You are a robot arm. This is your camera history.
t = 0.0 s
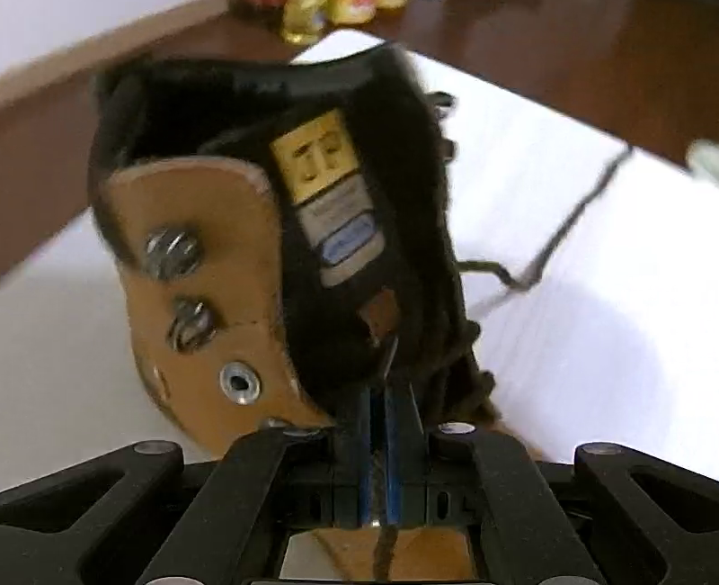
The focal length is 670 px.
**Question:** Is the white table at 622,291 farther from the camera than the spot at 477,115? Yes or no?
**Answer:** No

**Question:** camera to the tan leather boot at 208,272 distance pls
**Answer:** Seen from the camera, the tan leather boot at 208,272 lies at a depth of 15.8 cm.

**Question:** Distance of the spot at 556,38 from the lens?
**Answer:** Along the camera's viewing axis, the spot at 556,38 is 193.6 cm out.

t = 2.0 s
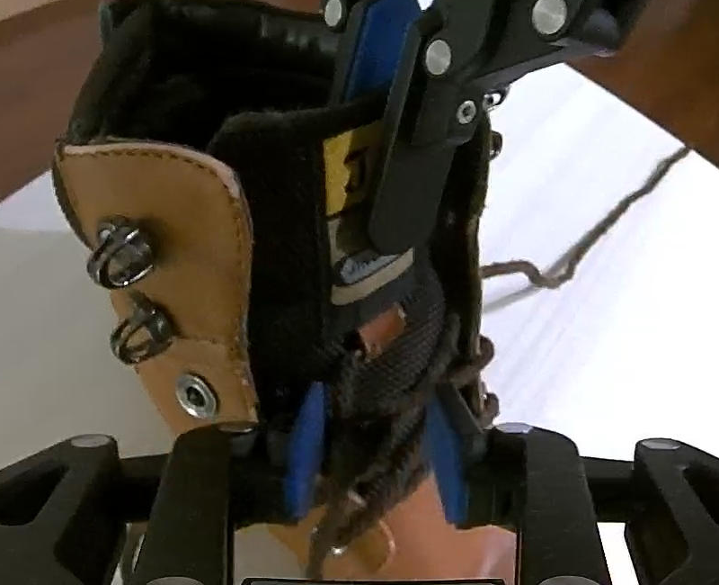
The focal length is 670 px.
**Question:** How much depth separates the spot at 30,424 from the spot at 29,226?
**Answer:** Depth-wise, the spot at 29,226 exceeds the spot at 30,424 by 5.8 cm.

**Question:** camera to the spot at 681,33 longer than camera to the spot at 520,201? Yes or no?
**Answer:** Yes

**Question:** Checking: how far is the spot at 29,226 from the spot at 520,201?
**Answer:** The distance from the spot at 29,226 to the spot at 520,201 is 28.2 cm.

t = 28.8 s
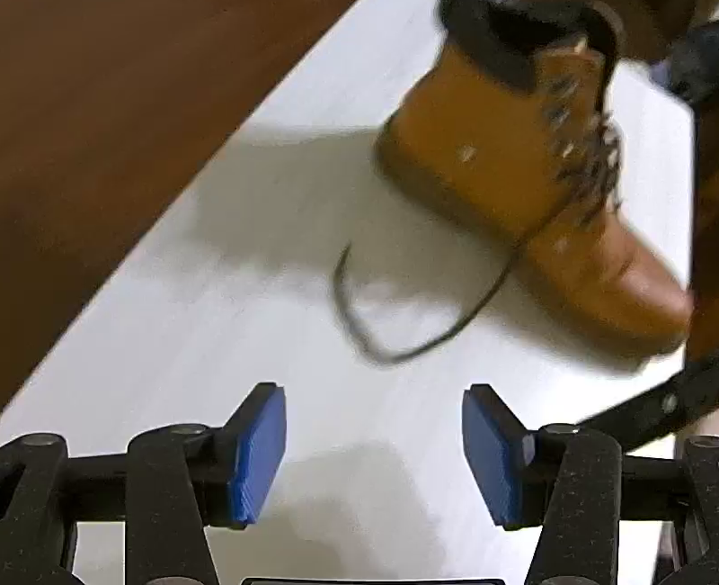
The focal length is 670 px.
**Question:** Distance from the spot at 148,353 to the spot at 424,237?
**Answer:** The spot at 148,353 lies at a distance from the spot at 424,237 of about 21.7 cm.

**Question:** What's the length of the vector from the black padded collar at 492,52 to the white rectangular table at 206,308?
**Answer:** As the crow flies, the black padded collar at 492,52 to the white rectangular table at 206,308 is 23.3 cm.

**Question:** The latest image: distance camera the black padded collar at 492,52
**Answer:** From where the picture was taken, the black padded collar at 492,52 is about 37.6 cm away.

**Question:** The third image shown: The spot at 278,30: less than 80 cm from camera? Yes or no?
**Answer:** No

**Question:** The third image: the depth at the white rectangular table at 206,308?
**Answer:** Along the camera's viewing axis, the white rectangular table at 206,308 is 40.7 cm out.

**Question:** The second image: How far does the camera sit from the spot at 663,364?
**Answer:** The distance from the camera to the spot at 663,364 is 34.5 cm.

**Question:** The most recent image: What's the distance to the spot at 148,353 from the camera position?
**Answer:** The image puts the spot at 148,353 at a depth of 37.9 cm.

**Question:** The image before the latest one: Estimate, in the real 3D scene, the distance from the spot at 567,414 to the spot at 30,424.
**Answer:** The actual distance between the spot at 567,414 and the spot at 30,424 is close to 25.2 cm.

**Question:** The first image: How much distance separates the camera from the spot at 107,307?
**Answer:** The camera is separated from the spot at 107,307 by 34.7 cm.

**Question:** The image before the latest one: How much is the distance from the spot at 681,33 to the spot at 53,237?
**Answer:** Between the spot at 681,33 and the spot at 53,237, the distance is 206.2 cm.

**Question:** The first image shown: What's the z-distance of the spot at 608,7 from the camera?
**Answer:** The estimated depth of the spot at 608,7 from the camera is 219.5 cm.

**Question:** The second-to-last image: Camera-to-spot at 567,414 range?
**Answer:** Measured from the camera, the spot at 567,414 is 31.9 cm away.

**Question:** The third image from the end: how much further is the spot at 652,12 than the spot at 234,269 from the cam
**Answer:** The distance from the camera to the spot at 652,12 minus the distance to the spot at 234,269 comes out to 210.4 cm.

